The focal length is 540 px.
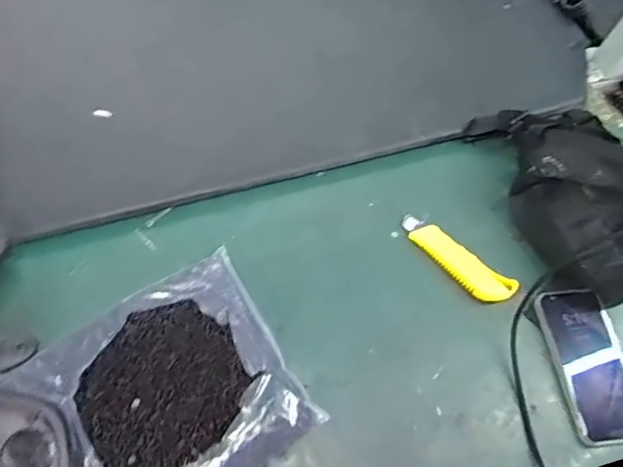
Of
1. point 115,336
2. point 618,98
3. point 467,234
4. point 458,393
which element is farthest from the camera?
point 618,98

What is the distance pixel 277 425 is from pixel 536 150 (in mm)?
453

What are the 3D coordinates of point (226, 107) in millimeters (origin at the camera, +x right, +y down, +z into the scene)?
(-114, -168, 695)

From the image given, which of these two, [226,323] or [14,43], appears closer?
[226,323]

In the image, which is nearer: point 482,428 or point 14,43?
point 482,428

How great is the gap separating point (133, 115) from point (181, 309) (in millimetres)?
278

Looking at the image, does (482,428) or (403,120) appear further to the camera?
(403,120)

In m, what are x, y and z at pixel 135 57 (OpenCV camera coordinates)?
(-0.250, -0.250, 0.732)

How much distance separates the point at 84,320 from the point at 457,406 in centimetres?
41.7

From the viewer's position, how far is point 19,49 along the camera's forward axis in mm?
718

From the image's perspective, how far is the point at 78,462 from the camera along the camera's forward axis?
49.3 centimetres

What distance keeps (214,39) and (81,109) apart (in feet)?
0.696

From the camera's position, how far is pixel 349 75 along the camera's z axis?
2.333 ft

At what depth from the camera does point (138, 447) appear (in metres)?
0.519

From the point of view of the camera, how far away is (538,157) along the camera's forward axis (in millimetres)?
681

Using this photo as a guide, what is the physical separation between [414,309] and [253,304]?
191 millimetres

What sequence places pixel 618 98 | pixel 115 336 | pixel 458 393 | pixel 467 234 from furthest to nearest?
pixel 618 98 > pixel 467 234 > pixel 458 393 > pixel 115 336

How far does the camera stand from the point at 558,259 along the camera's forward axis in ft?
2.212

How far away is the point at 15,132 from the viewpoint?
64.4 centimetres

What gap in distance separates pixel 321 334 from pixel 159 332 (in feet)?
0.589

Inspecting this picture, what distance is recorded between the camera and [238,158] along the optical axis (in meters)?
0.683

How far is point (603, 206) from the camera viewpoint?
2.140ft

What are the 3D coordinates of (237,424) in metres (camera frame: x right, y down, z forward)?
(-0.074, 0.186, 0.537)
